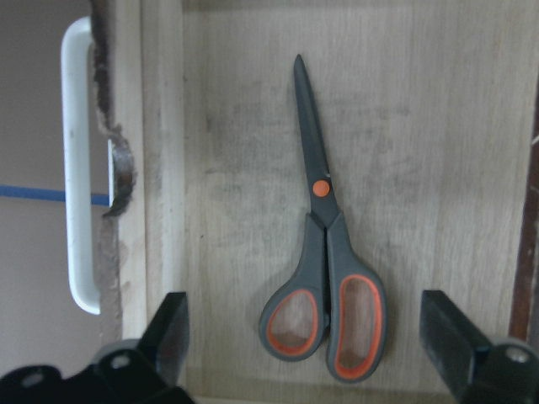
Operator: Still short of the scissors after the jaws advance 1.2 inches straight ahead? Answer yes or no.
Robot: yes
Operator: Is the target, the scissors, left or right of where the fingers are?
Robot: right
